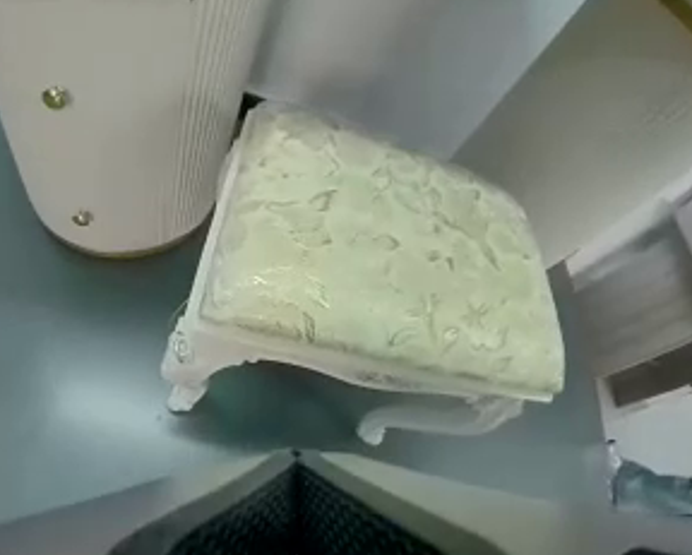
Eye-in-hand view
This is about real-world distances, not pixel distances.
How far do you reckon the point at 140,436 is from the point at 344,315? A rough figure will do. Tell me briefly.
approx 42 cm
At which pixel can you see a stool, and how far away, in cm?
380,260, 26 cm
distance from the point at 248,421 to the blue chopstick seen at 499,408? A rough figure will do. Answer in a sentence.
I can't spot any blue chopstick.
